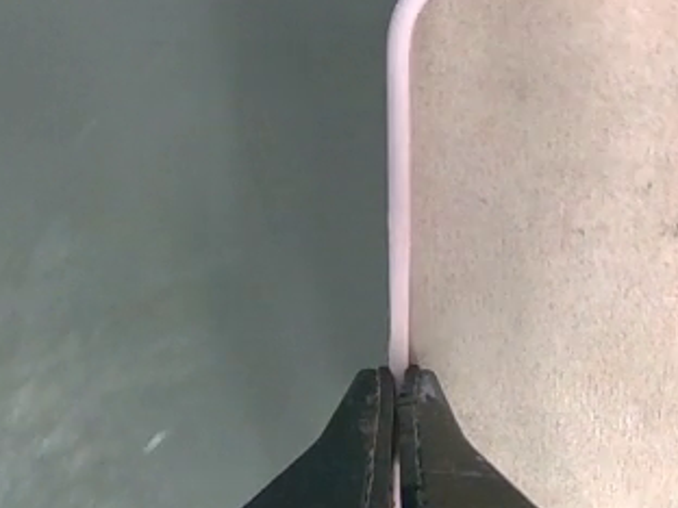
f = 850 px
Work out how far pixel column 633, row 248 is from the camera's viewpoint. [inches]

5.8 in

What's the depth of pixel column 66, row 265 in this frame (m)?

0.214 m

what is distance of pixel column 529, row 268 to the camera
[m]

0.148 m

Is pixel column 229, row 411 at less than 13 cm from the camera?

no

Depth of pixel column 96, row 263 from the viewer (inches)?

8.4 in

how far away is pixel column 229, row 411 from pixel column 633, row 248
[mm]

115 mm

